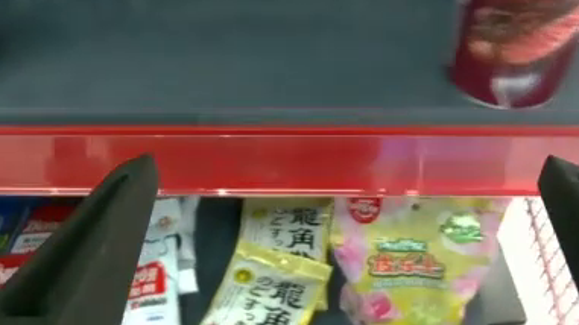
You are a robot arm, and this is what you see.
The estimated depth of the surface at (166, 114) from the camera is 0.280 metres.
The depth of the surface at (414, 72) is 0.297 metres.
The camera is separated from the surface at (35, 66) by 0.322 metres.
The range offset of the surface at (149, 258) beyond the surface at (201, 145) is 0.388 metres.
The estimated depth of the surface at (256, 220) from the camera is 0.723 metres.
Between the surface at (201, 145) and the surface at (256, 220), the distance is 0.457 metres.
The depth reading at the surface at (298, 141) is 0.273 metres.
